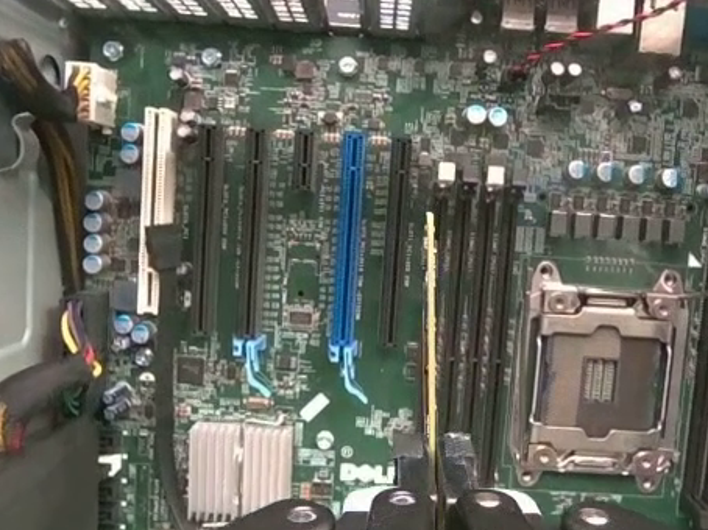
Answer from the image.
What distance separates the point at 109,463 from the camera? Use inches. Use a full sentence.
Relative to the camera, the point at 109,463 sits at a depth of 10.8 inches.
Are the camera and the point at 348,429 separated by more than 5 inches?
yes
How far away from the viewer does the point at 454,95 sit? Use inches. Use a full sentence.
The point at 454,95 has a depth from the camera of 10.3 inches.
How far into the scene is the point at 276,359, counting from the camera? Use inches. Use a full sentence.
The camera depth at the point at 276,359 is 10.8 inches.
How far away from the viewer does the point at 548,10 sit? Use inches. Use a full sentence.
The point at 548,10 sits 9.5 inches from the camera.
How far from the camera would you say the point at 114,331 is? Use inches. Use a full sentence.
The range from the camera to the point at 114,331 is 10.7 inches.
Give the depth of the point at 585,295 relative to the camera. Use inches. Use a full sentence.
The range from the camera to the point at 585,295 is 10.3 inches.
